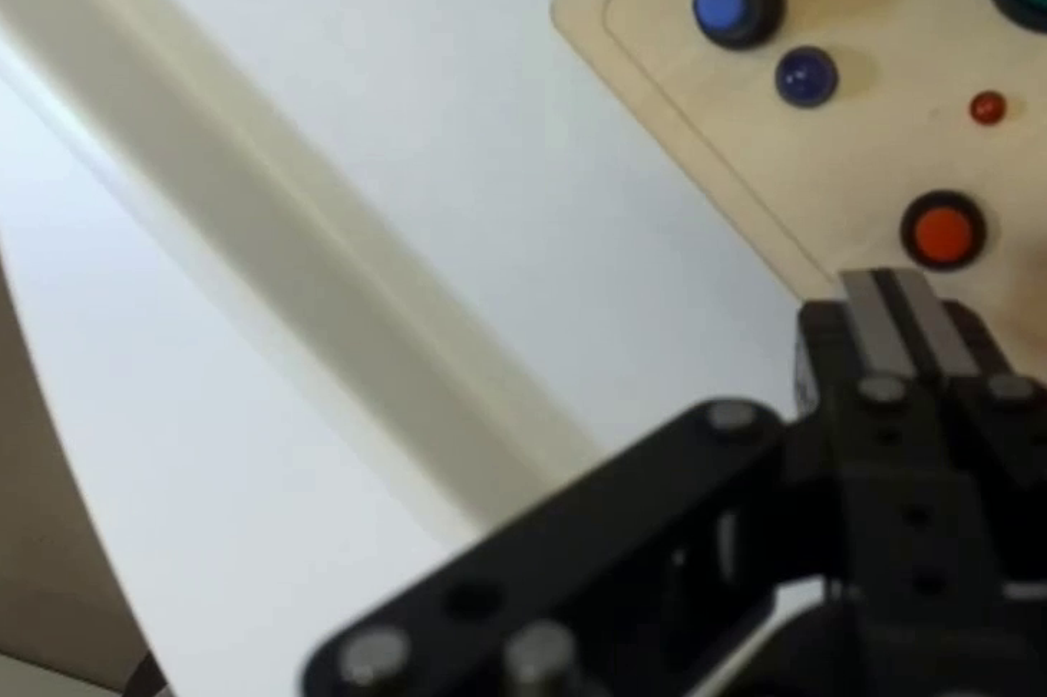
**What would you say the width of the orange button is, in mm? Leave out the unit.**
14

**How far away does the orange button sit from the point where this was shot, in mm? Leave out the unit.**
180

